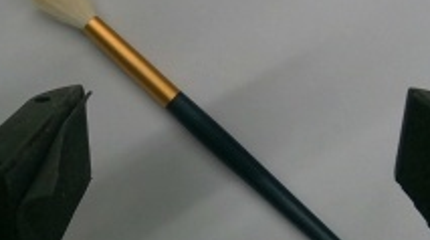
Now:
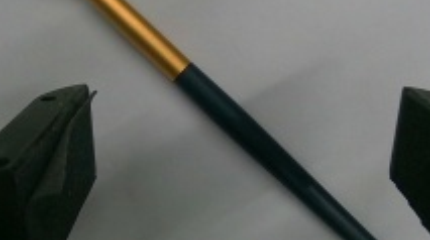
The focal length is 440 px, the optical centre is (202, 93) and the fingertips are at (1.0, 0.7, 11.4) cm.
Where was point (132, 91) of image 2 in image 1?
[129, 116]
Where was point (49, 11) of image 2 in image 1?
[57, 48]
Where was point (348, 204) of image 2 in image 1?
[314, 207]
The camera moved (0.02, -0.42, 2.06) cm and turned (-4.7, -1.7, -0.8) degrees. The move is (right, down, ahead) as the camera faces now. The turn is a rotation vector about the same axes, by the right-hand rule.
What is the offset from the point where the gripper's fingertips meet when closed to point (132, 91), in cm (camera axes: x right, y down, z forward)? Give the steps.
In image 1: (129, 116)
Lens distortion: small
Without the rotation = (129, 116) rotated by (4.7, 1.7, 0.8) degrees = (142, 79)
Parallax in y = 79 - 91 = -12 px
Pixels from centre = 79 - 93 = -14 px
Depth = (focal length * move down - pixels from centre * move ahead) / parallax = (440 * (-0.42) - (-14) * 2.06) / (-12) = (-184.8 - (-28.84)) / (-12) = -155.96 / (-12) = 13.0 cm
Right of the camera = (x - centre x) * depth / focal length = (132 - 202) * 13.0 / 440 = -2.1 cm
Down from the camera = (y - centre y) * depth / focal length = (91 - 93) * 13.0 / 440 = -0.1 cm
Offset = (right, down, depth) - fingertips = (-2.1, -0.1, 13.0) - (1.0, 0.7, 11.4) = (-3.1, -0.8, 1.6) cm
Between the fingers? no
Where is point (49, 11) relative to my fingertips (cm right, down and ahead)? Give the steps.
In image 1: (57, 48)
Lens distortion: small
Without the rotation = (57, 48) rotated by (4.7, 1.7, 0.8) degrees = (71, 10)
Parallax in x = 71 - 49 = 22 px
Pixels from centre = 71 - 202 = -131 px
Depth = (focal length * move right - pixels from centre * move ahead) / parallax = (440 * 0.02 - (-131) * 2.06) / 22 = (8.8 - (-269.86)) / 22 = 278.66 / 22 = 12.7 cm
Right of the camera = (x - centre x) * depth / focal length = (49 - 202) * 12.7 / 440 = -4.4 cm
Down from the camera = (y - centre y) * depth / focal length = (11 - 93) * 12.7 / 440 = -2.4 cm
Offset = (right, down, depth) - fingertips = (-4.4, -2.4, 12.7) - (1.0, 0.7, 11.4) = (-5.4, -3.1, 1.3) cm
Between the fingers? no
